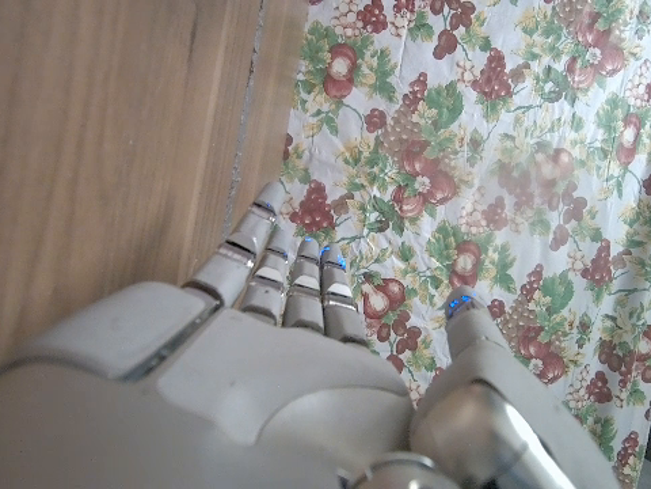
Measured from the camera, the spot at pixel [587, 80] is 57.1cm away.
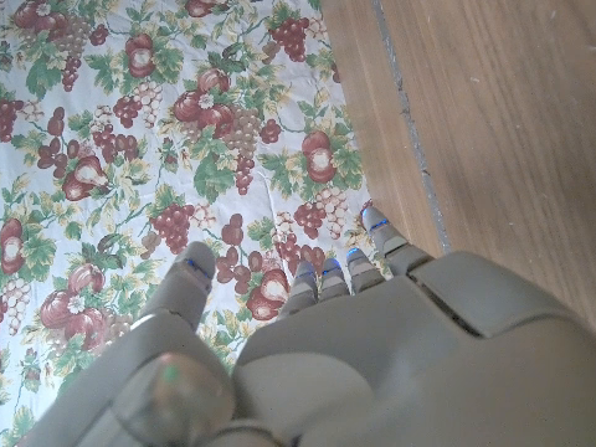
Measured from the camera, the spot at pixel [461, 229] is 21.2cm away.
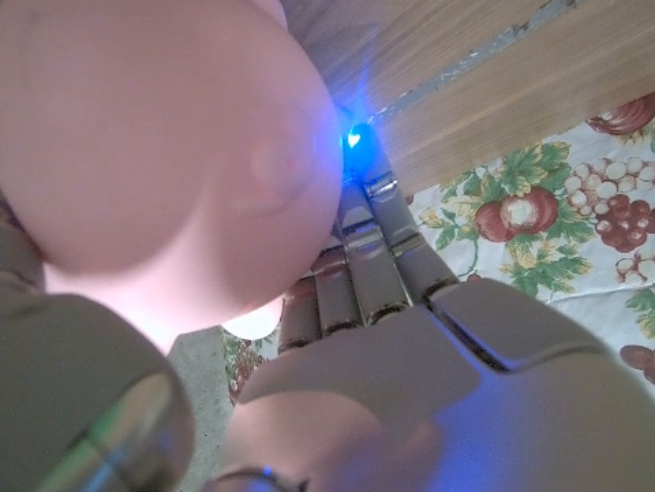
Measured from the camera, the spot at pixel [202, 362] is 85.6cm away.
